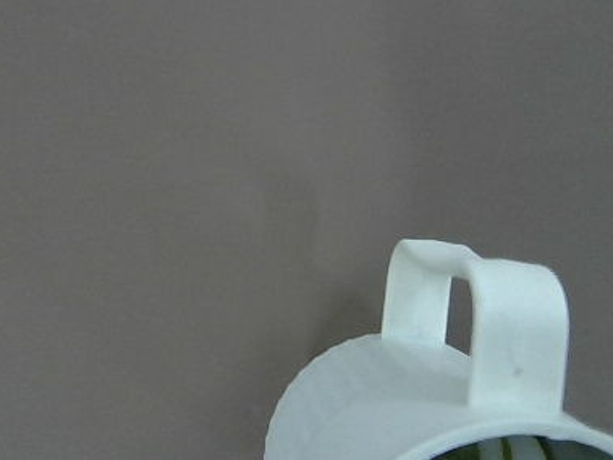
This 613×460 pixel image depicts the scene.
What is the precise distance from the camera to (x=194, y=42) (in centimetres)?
23.6

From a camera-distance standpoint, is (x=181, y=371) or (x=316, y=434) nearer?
(x=316, y=434)

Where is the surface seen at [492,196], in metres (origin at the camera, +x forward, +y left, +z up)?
(0.266, -0.064, 0.012)

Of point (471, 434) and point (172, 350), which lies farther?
point (172, 350)

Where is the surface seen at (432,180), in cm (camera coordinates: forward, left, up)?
(26.1, -4.3, 1.7)

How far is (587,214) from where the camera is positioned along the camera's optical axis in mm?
275

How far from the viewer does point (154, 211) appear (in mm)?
240

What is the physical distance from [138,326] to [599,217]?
16.5 cm

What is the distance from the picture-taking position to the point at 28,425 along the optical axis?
238mm

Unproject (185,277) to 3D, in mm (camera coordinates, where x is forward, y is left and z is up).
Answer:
(244, 40, -16)

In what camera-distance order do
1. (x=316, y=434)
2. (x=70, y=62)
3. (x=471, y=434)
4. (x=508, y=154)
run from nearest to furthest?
(x=471, y=434)
(x=316, y=434)
(x=70, y=62)
(x=508, y=154)

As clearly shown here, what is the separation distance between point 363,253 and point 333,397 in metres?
0.068

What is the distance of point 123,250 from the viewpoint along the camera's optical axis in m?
0.239

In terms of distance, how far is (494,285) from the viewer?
175 mm

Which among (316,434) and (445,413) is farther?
(316,434)

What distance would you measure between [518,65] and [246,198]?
10.4 centimetres

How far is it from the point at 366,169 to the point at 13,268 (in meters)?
0.119

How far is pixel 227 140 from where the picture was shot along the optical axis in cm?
24.3

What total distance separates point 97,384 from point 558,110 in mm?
182

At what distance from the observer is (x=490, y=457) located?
194 millimetres

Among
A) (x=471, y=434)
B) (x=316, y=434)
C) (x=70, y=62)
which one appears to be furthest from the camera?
(x=70, y=62)

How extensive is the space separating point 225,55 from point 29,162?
0.232 ft

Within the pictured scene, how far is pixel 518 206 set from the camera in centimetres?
26.9
